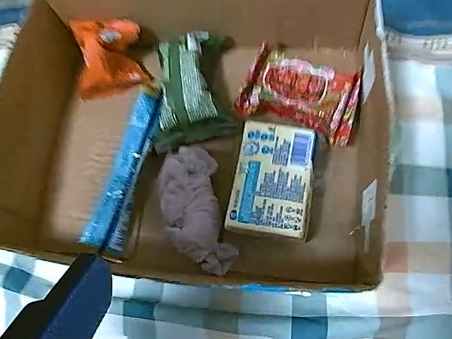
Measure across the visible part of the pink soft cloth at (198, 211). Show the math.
Physical span ≈ 4.9 cm
Opposite edges: (164, 220), (219, 207)
Span in pixels = √((219 − 164)² + (220 − 207)²) = 57 px
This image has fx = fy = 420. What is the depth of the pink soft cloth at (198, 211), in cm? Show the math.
Distance = focal length × physical span ÷ span in pixels = 420 × 4.9 ÷ 57 = 36.1 cm
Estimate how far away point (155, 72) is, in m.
0.433
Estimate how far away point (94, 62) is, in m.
0.378
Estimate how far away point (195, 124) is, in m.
0.379
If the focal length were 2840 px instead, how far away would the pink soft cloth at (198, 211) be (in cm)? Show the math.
Distance = focal length × physical span ÷ span in pixels = 2840 × 4.9 ÷ 57 = 244.1 cm
